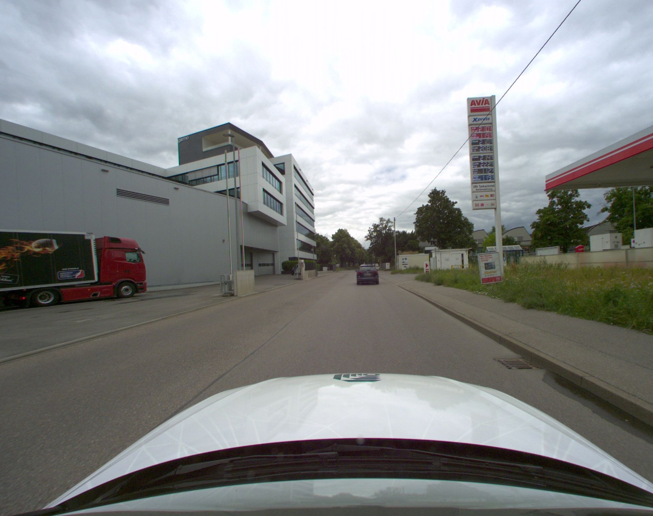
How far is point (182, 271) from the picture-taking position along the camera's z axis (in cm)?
2736

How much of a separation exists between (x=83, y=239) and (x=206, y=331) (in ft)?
49.3

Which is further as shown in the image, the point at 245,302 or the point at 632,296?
the point at 245,302

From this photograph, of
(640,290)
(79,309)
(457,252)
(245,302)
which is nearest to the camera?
(640,290)

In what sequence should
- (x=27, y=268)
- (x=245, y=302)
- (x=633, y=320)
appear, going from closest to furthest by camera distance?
(x=633, y=320) → (x=245, y=302) → (x=27, y=268)

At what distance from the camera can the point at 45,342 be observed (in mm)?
6891

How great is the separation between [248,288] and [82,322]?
8.73 meters

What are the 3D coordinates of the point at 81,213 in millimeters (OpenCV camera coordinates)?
(-16554, -2927, 21193)

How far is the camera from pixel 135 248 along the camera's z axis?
20171mm

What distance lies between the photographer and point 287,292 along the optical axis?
58.6 feet

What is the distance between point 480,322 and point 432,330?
3.75 ft

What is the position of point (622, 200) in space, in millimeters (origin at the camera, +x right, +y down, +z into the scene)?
(66147, -12700, 57718)

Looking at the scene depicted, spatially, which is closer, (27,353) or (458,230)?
(27,353)

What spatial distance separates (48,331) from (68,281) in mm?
10809

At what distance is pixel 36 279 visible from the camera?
626 inches

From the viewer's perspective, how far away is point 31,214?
19.0 m

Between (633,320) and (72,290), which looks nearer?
(633,320)

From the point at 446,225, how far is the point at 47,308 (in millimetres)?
48575

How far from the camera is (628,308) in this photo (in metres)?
4.84

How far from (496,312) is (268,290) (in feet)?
50.8

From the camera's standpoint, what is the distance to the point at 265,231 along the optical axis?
42.8 meters

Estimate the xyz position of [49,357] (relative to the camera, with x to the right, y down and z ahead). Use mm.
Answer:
(-5068, 1826, 5718)

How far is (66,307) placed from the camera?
51.4 ft
